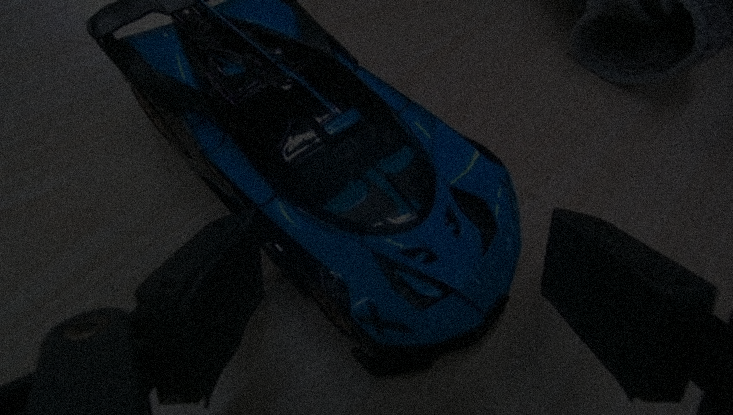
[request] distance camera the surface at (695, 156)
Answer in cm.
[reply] around 15.9 centimetres
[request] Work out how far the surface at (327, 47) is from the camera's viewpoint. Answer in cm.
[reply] around 10.3 centimetres
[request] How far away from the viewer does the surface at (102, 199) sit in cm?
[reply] around 12.1 centimetres
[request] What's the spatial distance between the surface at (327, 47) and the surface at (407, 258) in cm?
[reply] around 6.1 centimetres
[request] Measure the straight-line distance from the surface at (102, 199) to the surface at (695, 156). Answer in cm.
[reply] around 23.0 centimetres
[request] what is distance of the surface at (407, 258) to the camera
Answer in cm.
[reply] around 9.7 centimetres
